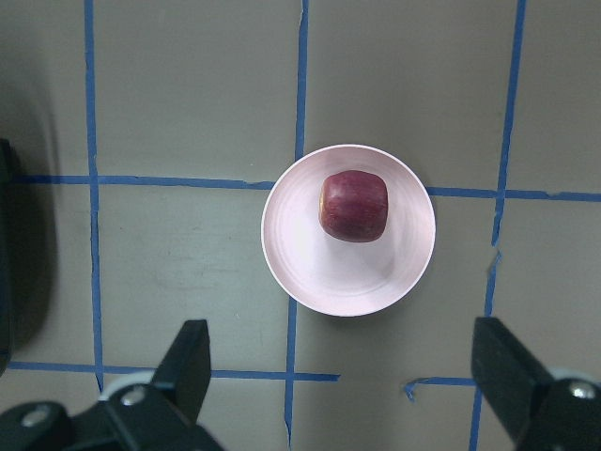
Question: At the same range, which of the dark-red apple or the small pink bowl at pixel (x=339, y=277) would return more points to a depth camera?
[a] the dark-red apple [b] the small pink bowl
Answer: [b]

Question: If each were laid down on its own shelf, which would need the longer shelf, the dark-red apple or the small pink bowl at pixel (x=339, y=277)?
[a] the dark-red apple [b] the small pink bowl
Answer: [b]

